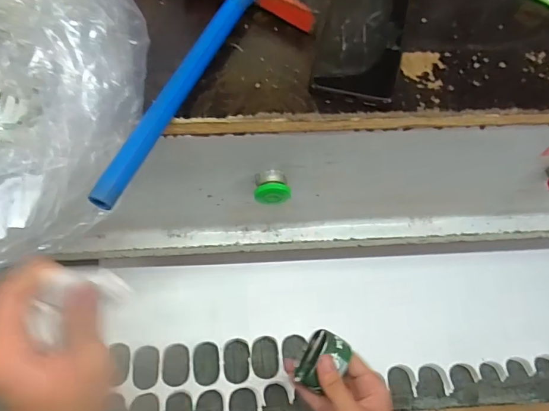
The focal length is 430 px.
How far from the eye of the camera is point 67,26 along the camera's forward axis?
31.7 centimetres

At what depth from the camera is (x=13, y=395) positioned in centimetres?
25.4

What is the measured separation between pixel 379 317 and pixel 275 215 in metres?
0.209

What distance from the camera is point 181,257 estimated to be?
0.571 meters

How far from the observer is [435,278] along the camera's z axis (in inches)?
23.76

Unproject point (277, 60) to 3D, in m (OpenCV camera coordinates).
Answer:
(0.002, -0.137, 0.419)

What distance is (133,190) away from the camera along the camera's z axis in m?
0.565

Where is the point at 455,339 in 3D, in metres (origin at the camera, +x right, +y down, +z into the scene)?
(0.246, 0.183, 0.581)

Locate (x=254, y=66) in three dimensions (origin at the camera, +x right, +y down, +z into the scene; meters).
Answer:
(-0.019, -0.131, 0.416)

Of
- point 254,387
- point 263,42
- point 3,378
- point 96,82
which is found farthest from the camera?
point 254,387

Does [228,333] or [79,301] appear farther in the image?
[228,333]

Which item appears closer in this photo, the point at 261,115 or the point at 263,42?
the point at 261,115

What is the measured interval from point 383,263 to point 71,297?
0.451m

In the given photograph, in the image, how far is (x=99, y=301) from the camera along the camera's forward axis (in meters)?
0.273

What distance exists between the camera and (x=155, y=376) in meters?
0.565

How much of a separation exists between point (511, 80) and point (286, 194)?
0.237 metres

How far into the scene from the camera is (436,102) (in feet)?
1.285

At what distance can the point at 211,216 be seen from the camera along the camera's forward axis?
0.570 m

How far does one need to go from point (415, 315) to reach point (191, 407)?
32.7 cm

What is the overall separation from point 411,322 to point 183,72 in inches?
17.44

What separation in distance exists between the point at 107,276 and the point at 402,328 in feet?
1.446

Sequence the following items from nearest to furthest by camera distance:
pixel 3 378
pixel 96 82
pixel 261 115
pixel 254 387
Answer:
pixel 3 378
pixel 96 82
pixel 261 115
pixel 254 387

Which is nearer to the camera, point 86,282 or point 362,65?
point 86,282
